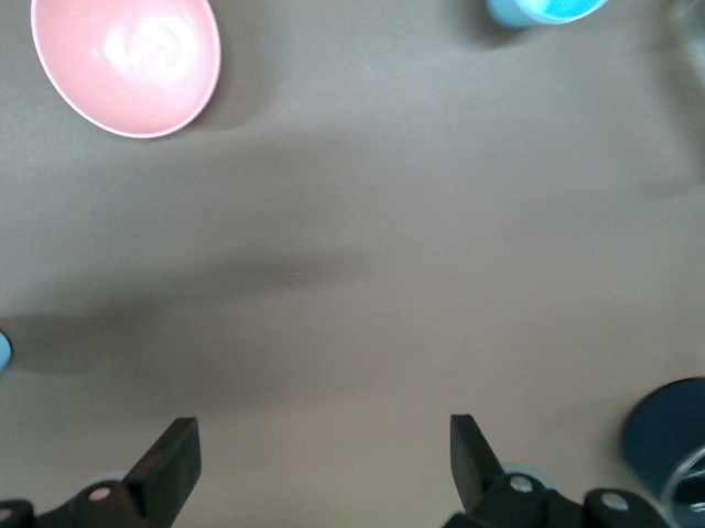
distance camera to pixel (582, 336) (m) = 0.469
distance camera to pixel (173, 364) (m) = 0.471
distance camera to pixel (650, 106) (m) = 0.385
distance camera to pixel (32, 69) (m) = 0.365
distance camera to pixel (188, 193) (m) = 0.405
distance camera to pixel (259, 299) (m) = 0.445
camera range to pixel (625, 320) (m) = 0.463
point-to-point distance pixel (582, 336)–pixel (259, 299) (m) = 0.354
